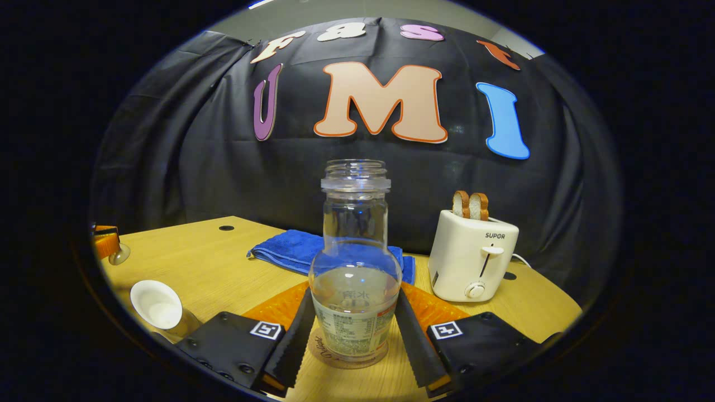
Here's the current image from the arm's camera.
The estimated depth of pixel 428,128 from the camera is 16 inches.
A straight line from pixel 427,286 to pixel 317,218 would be 15 inches long.
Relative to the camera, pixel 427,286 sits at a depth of 12 inches.
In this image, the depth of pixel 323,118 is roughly 19 inches.
